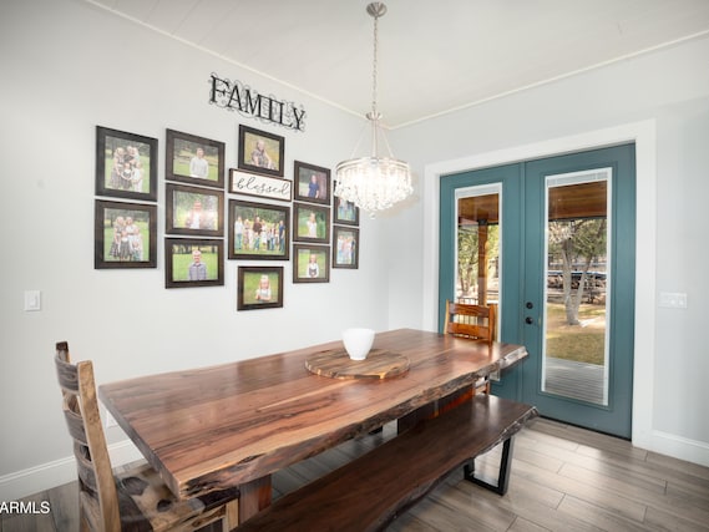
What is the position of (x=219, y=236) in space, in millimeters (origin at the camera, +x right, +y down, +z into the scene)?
(-1008, -224, 2805)

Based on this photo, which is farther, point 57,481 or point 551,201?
point 551,201

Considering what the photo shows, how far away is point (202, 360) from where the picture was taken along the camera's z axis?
2746 millimetres

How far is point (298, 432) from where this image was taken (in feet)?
3.81

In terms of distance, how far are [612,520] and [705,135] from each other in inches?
95.7

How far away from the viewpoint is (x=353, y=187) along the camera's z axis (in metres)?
2.25

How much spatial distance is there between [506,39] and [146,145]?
2507 mm

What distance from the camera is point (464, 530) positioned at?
182cm

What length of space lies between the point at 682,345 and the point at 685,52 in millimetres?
1981

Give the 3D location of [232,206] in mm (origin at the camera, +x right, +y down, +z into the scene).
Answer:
(-937, -460, 2875)

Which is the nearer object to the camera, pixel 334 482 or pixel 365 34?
pixel 334 482

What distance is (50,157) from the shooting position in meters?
2.16

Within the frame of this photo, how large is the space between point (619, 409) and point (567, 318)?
741mm

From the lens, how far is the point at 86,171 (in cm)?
226

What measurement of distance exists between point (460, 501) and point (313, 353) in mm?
1147

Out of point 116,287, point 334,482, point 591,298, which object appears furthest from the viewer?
point 591,298

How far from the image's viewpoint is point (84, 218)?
89.0 inches

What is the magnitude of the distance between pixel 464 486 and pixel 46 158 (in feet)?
10.1

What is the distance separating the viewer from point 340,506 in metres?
1.37

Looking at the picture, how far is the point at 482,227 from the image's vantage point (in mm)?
3568

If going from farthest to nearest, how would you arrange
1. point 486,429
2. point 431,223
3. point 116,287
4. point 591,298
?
1. point 431,223
2. point 591,298
3. point 116,287
4. point 486,429

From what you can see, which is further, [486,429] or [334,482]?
[486,429]

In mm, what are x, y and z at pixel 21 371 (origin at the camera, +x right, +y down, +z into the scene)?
(-1852, 590, 2098)
